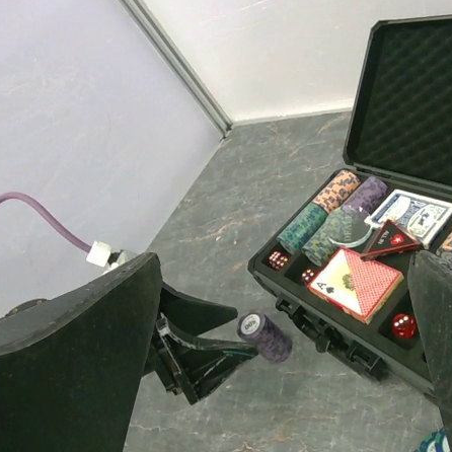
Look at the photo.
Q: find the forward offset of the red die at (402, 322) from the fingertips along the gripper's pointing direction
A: Something like 105 millimeters.
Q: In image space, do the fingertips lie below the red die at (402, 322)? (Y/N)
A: N.
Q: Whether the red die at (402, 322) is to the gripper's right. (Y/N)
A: Y
